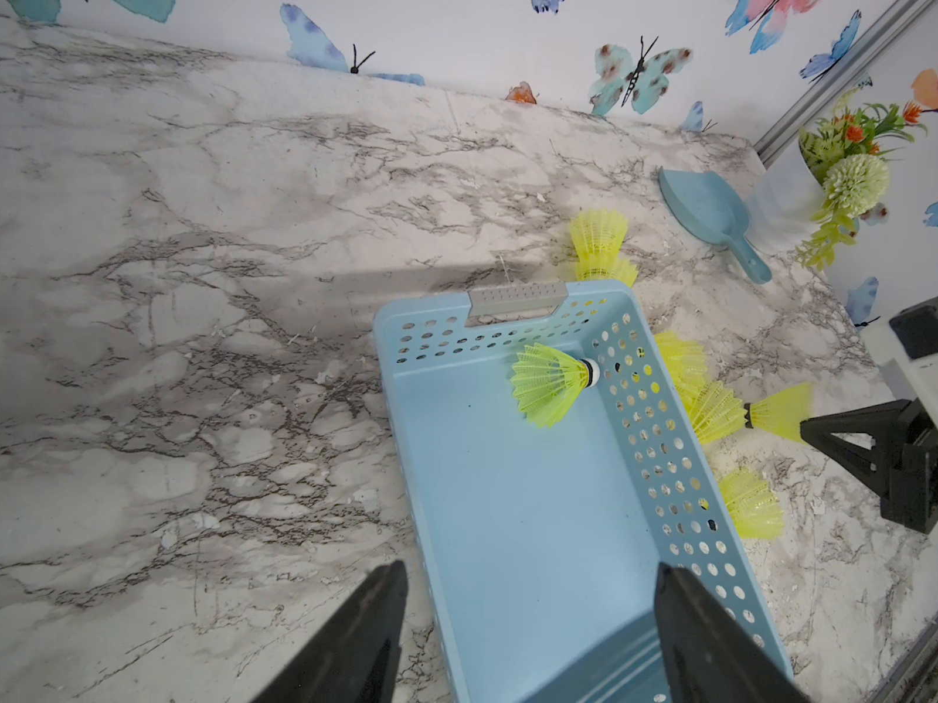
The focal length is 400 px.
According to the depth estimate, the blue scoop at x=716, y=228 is 55.2 centimetres from the camera.
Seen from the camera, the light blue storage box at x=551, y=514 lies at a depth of 31.6 centimetres.
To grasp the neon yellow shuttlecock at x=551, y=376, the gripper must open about 6.4 centimetres.
